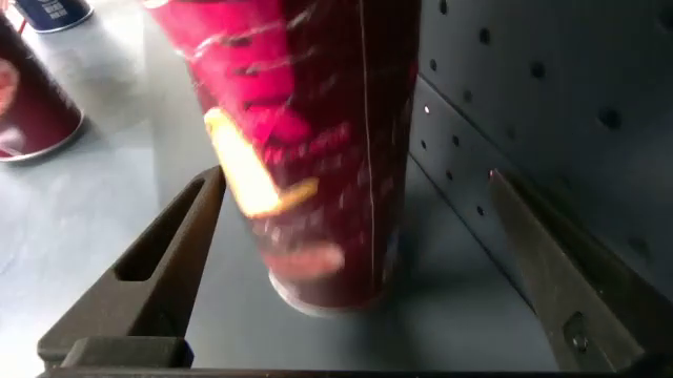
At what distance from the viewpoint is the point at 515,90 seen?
0.11 m

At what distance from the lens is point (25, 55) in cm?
21.7

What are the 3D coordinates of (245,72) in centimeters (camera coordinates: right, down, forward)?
(-1.8, -2.4, 7.1)

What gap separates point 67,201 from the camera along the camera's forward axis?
22.9cm

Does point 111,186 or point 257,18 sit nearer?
point 257,18

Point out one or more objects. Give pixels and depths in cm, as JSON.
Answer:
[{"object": "can", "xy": [314, 158], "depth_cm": 8.6}]

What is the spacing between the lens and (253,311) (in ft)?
0.57

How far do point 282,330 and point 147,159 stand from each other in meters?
0.16

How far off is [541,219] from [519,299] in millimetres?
81

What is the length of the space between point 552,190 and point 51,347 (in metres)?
0.14

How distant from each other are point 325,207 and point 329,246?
0.73 inches

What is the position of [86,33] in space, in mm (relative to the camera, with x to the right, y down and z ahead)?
(-278, -174, 382)

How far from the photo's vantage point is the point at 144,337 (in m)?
0.06

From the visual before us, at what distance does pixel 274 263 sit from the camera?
0.13 metres

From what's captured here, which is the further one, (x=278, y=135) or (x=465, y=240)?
(x=465, y=240)

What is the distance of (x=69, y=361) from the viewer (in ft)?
0.19

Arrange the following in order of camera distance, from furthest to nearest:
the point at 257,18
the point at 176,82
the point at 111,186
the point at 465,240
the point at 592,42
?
the point at 176,82 → the point at 111,186 → the point at 465,240 → the point at 592,42 → the point at 257,18

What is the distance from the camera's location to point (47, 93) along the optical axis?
232mm
